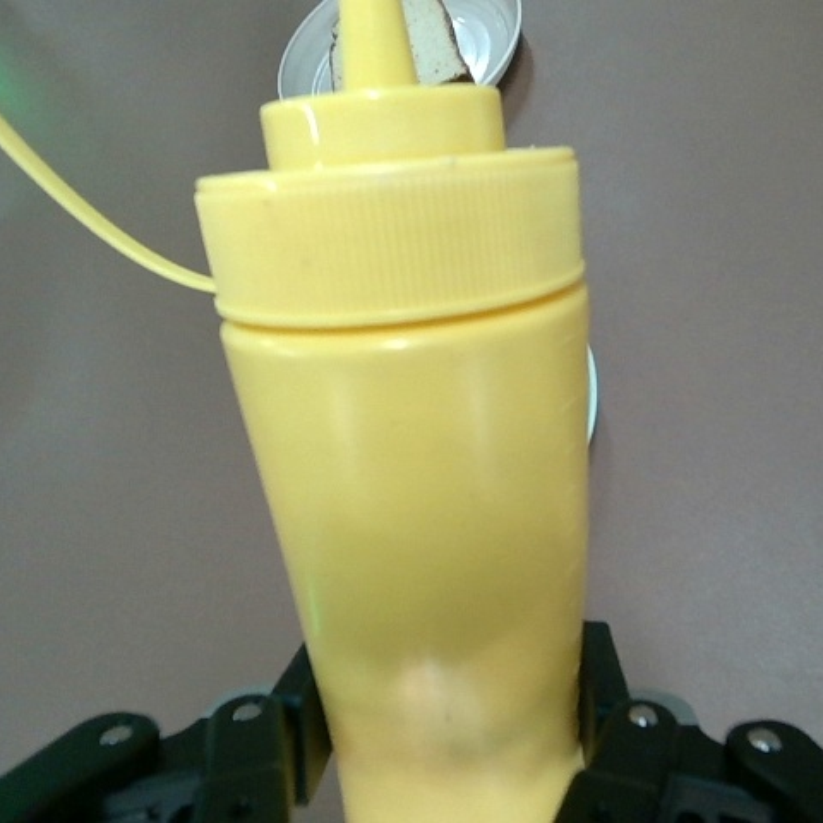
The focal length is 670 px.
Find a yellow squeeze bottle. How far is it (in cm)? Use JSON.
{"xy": [398, 266], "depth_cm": 7.3}
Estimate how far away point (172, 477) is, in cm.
42.8
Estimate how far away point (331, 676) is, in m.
0.103
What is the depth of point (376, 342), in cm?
7.6
